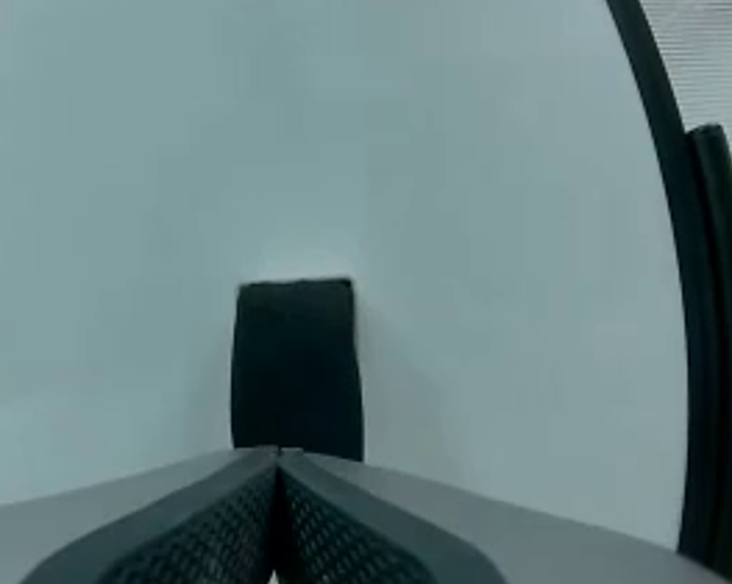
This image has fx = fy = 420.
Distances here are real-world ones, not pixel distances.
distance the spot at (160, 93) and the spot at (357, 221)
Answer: Around 13.6 cm.
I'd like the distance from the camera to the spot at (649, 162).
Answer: Around 18.6 cm.
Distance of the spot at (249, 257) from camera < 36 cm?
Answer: Yes.
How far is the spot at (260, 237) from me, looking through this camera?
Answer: Around 20.0 cm.
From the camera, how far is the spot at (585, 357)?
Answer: Around 19.4 cm.
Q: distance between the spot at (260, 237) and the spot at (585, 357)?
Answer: Around 16.5 cm.
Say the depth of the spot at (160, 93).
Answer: Around 20.1 cm.
